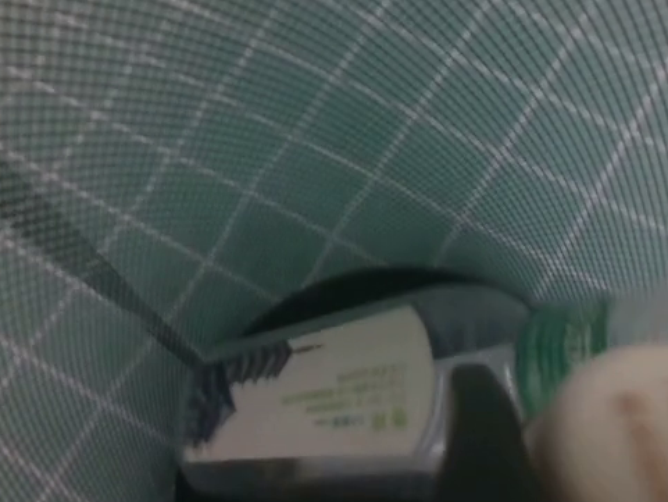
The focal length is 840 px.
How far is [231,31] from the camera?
0.474 m

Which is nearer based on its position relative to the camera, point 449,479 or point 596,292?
point 449,479

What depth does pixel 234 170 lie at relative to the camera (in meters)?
0.439

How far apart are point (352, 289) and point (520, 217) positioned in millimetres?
90

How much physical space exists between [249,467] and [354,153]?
0.179 meters

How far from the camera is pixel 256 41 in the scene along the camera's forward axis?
18.47 inches

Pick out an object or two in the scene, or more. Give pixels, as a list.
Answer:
- cream-capped bottle [663, 465]

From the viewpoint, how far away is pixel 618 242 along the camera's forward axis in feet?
1.315

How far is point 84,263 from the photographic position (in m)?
0.426

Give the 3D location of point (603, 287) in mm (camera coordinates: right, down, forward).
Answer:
(126, 17, 393)

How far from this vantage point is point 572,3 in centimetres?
45.6

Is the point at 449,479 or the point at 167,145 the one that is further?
the point at 167,145

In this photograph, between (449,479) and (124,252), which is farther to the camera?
(124,252)

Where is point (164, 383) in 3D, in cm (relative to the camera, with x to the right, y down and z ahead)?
(-8.0, 6.2, 39.7)

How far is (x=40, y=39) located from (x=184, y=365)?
0.706 feet

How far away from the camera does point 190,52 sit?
47.1 centimetres

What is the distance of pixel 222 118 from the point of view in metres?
0.452

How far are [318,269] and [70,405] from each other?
0.134 metres
